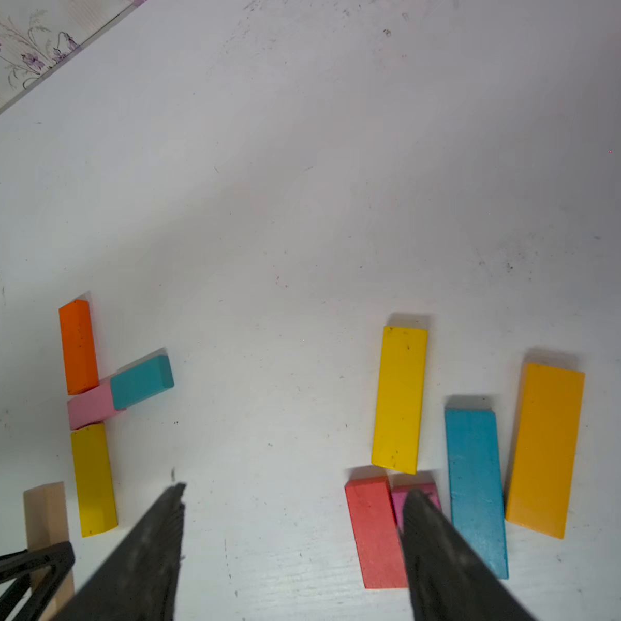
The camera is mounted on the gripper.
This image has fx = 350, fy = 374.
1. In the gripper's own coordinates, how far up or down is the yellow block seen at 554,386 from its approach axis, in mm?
Go 49 mm down.
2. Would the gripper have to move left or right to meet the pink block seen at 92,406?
The pink block seen at 92,406? left.
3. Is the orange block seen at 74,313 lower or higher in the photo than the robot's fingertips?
In the photo, the orange block seen at 74,313 appears higher than the robot's fingertips.
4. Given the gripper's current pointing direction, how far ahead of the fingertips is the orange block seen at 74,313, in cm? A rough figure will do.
It's 26 cm.
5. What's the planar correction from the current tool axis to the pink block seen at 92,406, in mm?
In the gripper's frame, pointing the fingers straight at the pink block seen at 92,406 calls for a shift of 189 mm left and 139 mm down.
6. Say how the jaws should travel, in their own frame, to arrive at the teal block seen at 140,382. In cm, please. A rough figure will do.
The TCP reaches the teal block seen at 140,382 after a tool-frame translation of 14 cm left, 11 cm down and 19 cm forward.
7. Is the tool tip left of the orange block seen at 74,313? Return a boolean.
false
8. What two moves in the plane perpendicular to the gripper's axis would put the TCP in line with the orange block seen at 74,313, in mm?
Move the gripper 224 mm left and 78 mm down.
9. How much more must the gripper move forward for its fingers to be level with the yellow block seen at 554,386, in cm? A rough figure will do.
11 cm more.
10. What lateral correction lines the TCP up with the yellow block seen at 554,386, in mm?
Looks like 163 mm right.
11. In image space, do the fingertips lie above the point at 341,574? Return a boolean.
True.
